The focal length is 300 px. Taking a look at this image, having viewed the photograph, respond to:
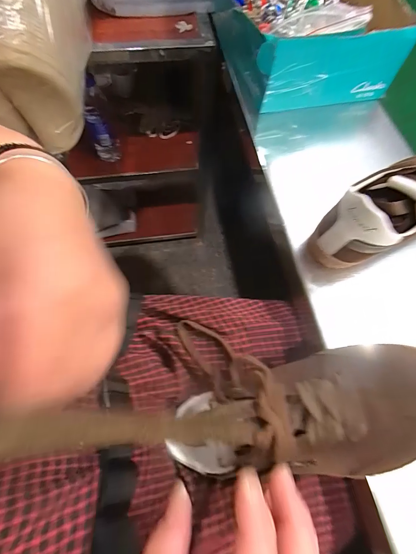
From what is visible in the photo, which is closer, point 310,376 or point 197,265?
point 310,376

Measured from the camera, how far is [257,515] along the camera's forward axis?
147 millimetres

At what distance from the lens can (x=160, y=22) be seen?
0.564 meters

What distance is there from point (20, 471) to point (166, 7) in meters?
0.748

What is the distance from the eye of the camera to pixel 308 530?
0.513ft

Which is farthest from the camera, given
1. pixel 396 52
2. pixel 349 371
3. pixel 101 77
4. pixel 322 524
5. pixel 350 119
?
pixel 101 77

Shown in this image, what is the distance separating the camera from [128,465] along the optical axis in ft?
0.796

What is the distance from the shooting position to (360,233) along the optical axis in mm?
293

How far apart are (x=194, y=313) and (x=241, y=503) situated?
22.4cm

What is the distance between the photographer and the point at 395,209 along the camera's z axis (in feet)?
1.045

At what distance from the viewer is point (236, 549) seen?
0.138m

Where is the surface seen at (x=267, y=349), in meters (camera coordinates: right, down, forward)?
(0.070, 0.084, 0.361)

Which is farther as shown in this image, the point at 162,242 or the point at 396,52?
the point at 162,242

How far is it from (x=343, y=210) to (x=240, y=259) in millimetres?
916

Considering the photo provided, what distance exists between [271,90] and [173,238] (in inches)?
30.96

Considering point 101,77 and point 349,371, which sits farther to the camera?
point 101,77

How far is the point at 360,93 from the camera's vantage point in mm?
466

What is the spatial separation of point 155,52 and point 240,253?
78.6 cm

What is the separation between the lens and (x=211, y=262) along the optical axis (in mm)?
1180

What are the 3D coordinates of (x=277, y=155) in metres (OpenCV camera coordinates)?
(0.135, -0.239, 0.560)

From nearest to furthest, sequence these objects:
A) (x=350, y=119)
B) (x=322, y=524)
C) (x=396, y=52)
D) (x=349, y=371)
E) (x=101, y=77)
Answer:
(x=349, y=371) → (x=322, y=524) → (x=396, y=52) → (x=350, y=119) → (x=101, y=77)

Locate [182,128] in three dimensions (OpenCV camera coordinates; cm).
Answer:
(-7.9, -46.2, 87.5)

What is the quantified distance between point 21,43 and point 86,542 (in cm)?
48.8
